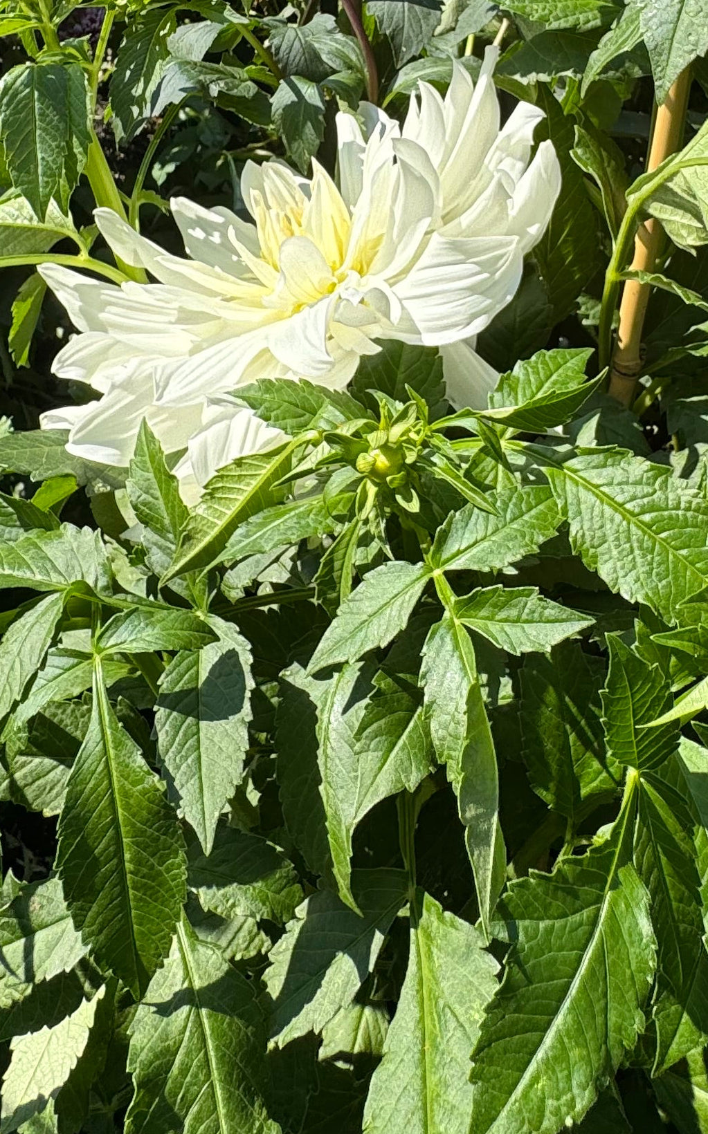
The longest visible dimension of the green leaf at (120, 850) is 11.3 centimetres.
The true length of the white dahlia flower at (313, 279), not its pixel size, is 20.8 centimetres.
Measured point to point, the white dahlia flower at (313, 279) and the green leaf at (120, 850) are 21.4 centimetres apart.
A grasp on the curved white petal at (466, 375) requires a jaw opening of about 2.6 centimetres.
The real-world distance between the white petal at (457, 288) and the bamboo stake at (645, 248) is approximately 12.9 centimetres.
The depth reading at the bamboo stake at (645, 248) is 66.1 centimetres.
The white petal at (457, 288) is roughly 3.4 centimetres across.
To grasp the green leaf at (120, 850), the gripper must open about 4.2 centimetres.
